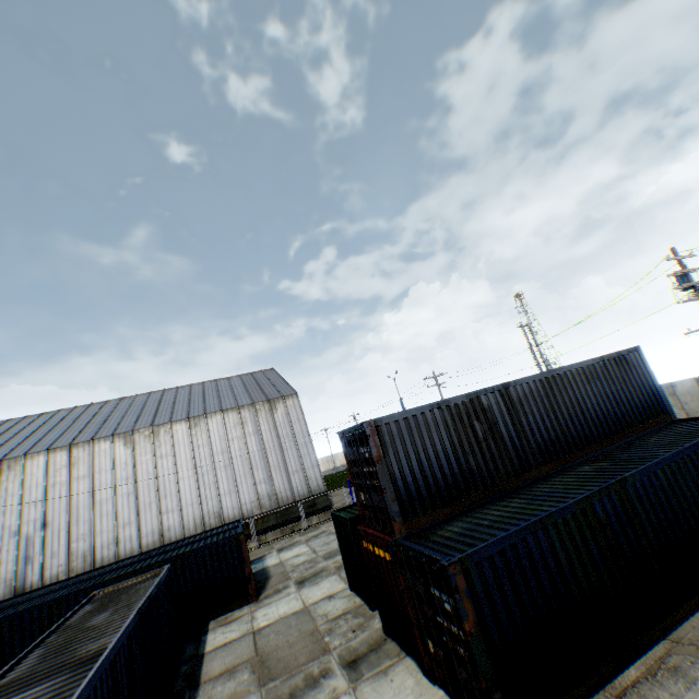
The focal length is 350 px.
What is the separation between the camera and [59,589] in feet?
52.0

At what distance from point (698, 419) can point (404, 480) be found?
1133 centimetres

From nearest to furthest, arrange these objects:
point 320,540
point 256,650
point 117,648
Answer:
point 117,648
point 256,650
point 320,540

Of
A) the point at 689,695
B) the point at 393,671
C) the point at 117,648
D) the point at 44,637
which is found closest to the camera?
the point at 689,695

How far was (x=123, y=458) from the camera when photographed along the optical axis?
28.4 meters

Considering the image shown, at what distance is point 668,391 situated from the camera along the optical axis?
20.7 meters

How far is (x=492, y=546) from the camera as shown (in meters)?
6.86

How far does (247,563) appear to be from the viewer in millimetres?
16219

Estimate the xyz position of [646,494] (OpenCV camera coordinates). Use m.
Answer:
(7.19, 3.51, 8.48)

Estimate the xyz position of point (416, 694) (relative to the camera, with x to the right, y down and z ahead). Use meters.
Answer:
(1.49, 7.62, 7.73)

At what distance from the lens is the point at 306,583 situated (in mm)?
16141

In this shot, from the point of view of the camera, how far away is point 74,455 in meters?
27.7

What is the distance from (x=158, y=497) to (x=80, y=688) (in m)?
24.9

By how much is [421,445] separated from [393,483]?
4.36ft

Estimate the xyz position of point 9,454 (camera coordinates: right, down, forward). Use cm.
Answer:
(-2663, 825, 2736)

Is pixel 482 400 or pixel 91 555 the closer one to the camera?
pixel 482 400

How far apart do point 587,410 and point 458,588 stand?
8815 millimetres

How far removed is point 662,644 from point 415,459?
601 centimetres

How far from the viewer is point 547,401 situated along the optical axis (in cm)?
1174

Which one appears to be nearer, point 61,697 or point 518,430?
point 61,697

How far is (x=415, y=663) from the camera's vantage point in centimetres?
871

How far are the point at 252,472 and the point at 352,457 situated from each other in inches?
867

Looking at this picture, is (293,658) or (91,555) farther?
(91,555)
